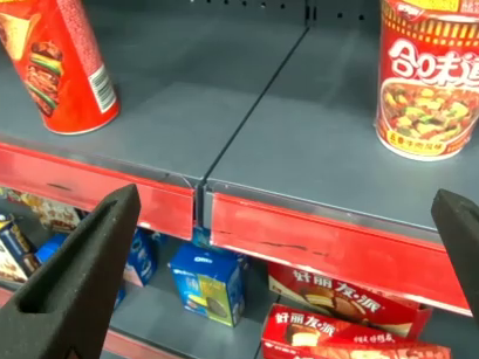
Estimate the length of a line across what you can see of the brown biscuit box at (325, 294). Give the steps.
Real size ≈ 26.2 cm
Edge pixels: (270, 278), (424, 323)
Apparent size = √((424 − 270)² + (323 − 278)²) = 160 px
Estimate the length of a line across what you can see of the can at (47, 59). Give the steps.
Real size ≈ 6.7 cm
Edge pixels: (18, 75), (94, 35)
Apparent size = √((94 − 18)² + (75 − 35)²) = 86 px
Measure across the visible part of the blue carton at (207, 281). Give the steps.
Real size ≈ 12.9 cm
Edge pixels: (171, 268), (242, 294)
Apparent size = √((242 − 171)² + (294 − 268)²) = 76 px
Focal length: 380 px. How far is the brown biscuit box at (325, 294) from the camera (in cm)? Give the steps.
Distance = focal length × real size ÷ apparent size = 380 × 26.2 ÷ 160 = 62.2 cm
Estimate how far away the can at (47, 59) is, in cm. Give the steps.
Distance = focal length × real size ÷ apparent size = 380 × 6.7 ÷ 86 = 29.6 cm
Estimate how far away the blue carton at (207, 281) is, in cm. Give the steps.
Distance = focal length × real size ÷ apparent size = 380 × 12.9 ÷ 76 = 64.5 cm
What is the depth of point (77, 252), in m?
0.092
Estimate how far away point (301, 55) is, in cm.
42.0
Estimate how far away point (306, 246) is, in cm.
26.9
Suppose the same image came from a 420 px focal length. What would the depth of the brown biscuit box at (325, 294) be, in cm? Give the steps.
Distance = focal length × real size ÷ apparent size = 420 × 26.2 ÷ 160 = 68.8 cm
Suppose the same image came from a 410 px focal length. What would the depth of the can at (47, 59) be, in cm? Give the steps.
Distance = focal length × real size ÷ apparent size = 410 × 6.7 ÷ 86 = 31.9 cm
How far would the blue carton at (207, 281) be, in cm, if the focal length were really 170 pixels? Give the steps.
Distance = focal length × real size ÷ apparent size = 170 × 12.9 ÷ 76 = 28.9 cm
